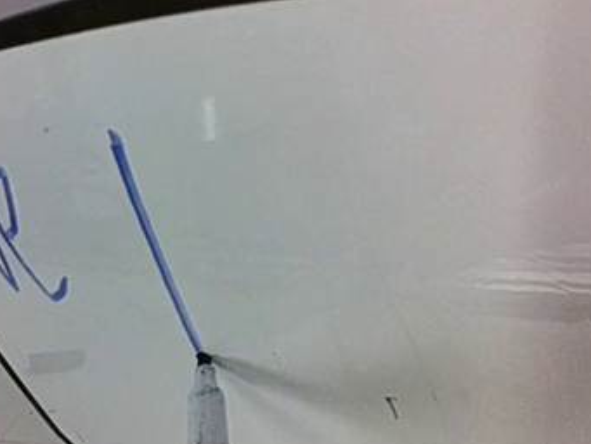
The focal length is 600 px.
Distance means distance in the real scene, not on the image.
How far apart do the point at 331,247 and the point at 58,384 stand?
6.57 inches

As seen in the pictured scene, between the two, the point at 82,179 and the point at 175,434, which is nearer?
the point at 82,179

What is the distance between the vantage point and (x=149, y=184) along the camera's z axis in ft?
0.349

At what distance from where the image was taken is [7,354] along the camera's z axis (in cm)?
22.5

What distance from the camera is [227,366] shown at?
0.138 meters

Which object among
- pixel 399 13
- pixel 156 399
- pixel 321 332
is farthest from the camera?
pixel 156 399

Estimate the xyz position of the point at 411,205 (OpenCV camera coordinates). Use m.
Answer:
(0.016, -0.002, 0.081)

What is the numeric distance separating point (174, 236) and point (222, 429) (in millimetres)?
40

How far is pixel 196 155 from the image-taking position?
9.5 cm

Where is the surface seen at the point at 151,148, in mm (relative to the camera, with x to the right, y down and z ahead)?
(-24, -13, 99)

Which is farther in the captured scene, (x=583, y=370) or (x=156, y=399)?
(x=156, y=399)

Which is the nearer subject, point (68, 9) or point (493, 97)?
point (493, 97)

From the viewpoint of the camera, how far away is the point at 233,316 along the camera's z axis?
12.2cm

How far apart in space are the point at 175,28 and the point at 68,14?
0.88 inches

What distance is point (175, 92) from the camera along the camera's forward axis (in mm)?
88

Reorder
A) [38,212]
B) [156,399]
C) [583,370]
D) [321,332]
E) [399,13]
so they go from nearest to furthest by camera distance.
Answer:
[399,13] → [583,370] → [321,332] → [38,212] → [156,399]

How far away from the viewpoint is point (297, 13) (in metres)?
0.070

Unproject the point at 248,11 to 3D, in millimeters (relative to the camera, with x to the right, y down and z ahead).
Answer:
(-5, -27, 73)

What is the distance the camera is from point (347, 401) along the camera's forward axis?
0.401 feet

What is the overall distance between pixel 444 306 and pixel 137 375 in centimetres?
11.0

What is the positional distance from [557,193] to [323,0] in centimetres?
3.6

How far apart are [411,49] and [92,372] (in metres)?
0.160

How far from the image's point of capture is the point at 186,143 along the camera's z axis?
0.308 ft
